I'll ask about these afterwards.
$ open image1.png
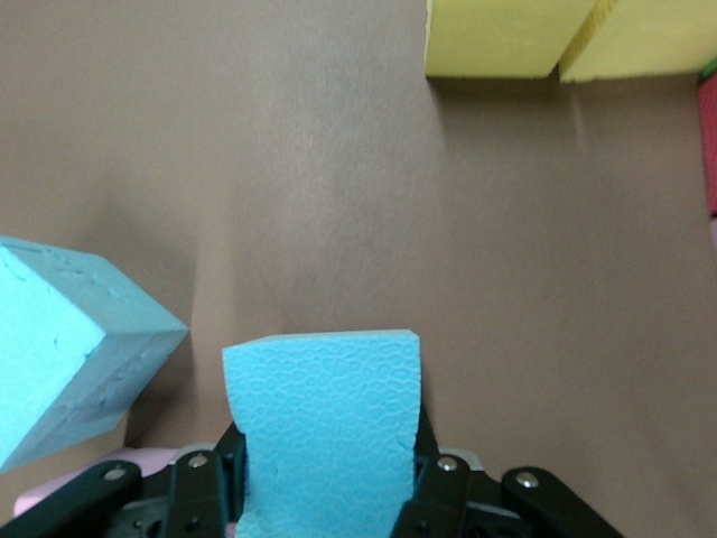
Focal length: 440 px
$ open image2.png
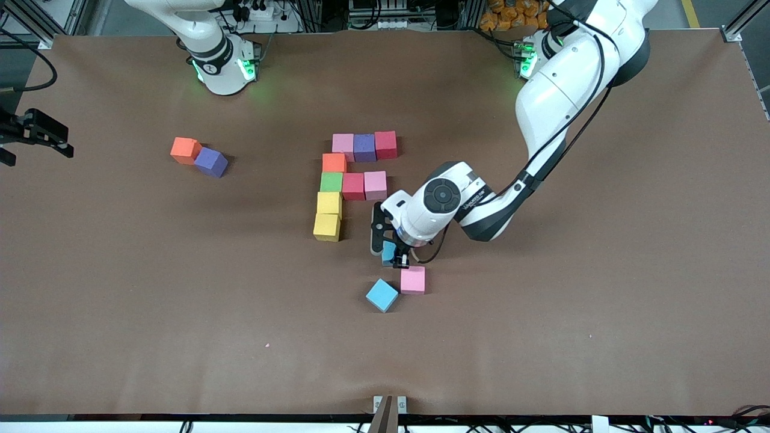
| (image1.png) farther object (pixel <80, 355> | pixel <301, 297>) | Pixel <301, 297> |
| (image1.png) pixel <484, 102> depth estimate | 207 millimetres |
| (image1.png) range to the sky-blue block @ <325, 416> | 127 millimetres |
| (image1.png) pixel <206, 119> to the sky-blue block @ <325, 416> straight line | 164 millimetres |
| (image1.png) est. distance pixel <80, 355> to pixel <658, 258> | 235 millimetres |
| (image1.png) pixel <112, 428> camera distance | 199 millimetres |
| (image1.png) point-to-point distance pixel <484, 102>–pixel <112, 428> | 232 millimetres |
